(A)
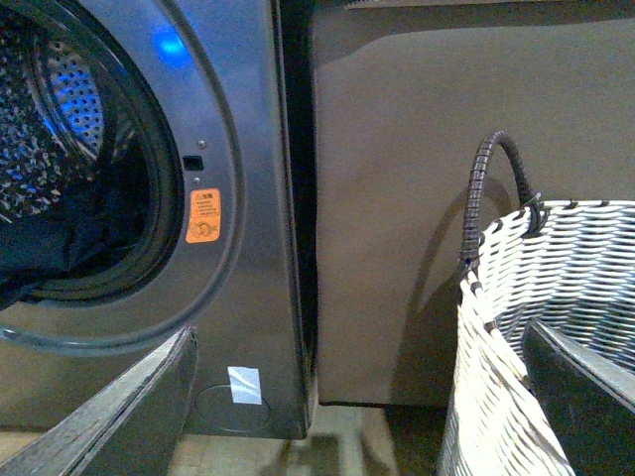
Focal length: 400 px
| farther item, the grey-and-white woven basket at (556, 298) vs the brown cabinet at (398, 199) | The grey-and-white woven basket. |
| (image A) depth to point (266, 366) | 432 millimeters. |
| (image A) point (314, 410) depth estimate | 510 millimeters. |
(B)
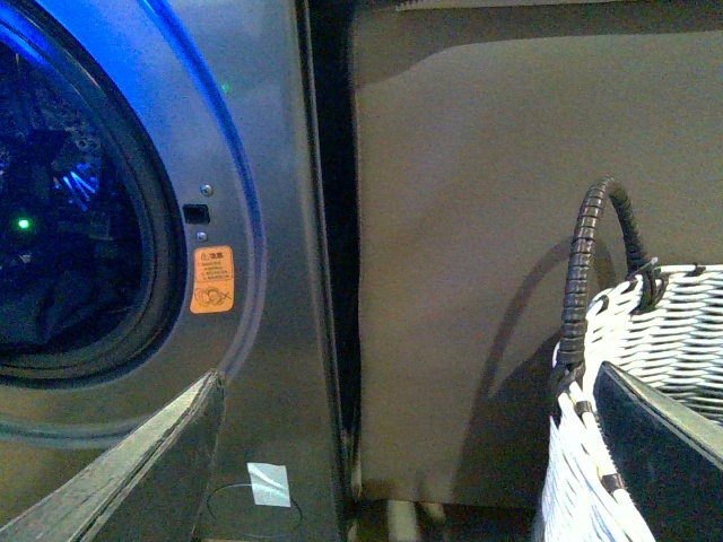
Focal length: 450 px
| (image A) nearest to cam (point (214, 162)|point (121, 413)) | Point (121, 413). |
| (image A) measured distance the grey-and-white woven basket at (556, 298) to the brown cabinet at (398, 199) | 202 millimeters. |
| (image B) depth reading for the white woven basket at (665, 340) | 345 millimeters. |
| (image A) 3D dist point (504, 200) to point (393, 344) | 185 millimeters. |
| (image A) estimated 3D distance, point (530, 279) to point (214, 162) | 310 millimeters. |
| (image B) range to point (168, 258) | 353 millimeters. |
